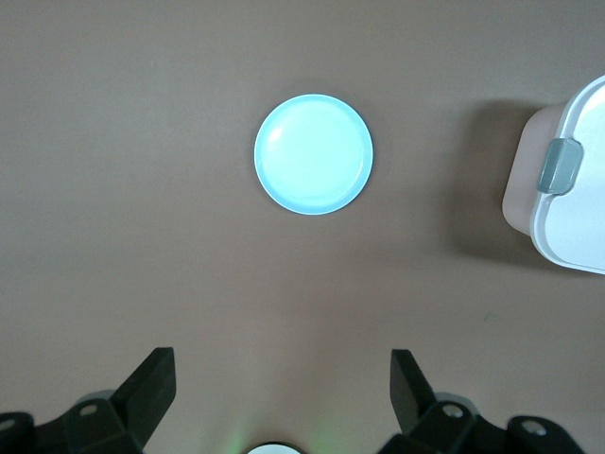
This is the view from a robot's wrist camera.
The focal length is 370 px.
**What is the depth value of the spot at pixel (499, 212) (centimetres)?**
approx. 60.1 centimetres

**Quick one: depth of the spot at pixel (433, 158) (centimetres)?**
approx. 58.6 centimetres

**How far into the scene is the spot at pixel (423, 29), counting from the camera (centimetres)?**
approx. 54.7 centimetres

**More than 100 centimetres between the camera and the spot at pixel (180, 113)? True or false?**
false

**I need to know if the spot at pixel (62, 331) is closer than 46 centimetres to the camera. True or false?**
false

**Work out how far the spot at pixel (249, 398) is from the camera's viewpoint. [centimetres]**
approx. 69.1 centimetres

